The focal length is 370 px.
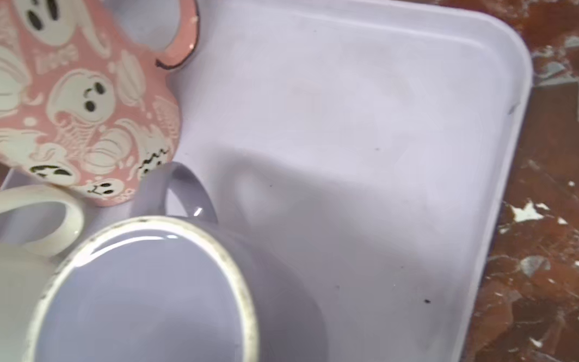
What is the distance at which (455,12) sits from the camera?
0.20 m

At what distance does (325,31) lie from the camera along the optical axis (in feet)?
0.76

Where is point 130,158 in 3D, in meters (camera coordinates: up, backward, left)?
(0.010, -0.197, 0.084)

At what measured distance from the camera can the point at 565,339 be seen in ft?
0.49

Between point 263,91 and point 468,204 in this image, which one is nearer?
point 468,204

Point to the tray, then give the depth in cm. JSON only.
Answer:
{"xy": [346, 130], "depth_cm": 20.5}

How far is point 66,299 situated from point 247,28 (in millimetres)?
189

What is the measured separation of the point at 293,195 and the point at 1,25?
0.431ft

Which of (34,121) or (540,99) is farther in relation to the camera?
(540,99)

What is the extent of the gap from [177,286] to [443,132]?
150mm

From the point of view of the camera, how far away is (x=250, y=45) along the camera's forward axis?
0.24m

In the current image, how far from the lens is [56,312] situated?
4.24 inches

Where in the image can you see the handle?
(185, 188)

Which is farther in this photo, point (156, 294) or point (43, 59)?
point (43, 59)

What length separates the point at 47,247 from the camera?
0.647 ft

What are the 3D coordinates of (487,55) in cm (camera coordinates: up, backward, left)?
(5.9, -20.0, -10.2)

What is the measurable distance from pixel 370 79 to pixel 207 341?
0.537 ft

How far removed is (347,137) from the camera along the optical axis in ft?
0.67

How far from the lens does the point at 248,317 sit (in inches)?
3.68
